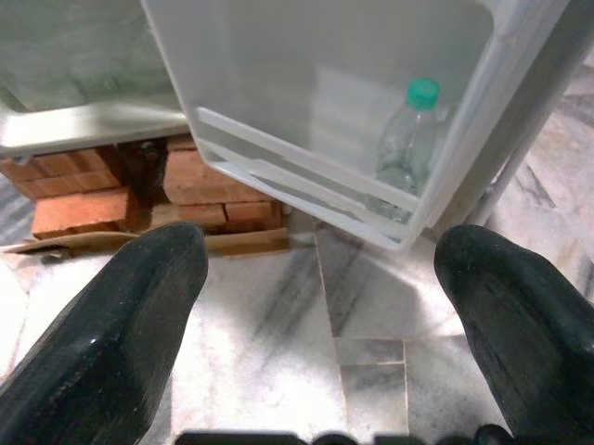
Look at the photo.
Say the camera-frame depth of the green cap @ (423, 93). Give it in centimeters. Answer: 37cm.
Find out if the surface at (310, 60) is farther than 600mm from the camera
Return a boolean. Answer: False
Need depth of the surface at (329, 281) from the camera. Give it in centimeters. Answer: 81cm.
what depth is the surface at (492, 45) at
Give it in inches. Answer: 10in.
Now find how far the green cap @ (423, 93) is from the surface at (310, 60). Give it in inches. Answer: 6in.
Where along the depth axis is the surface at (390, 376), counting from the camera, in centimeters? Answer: 71cm.
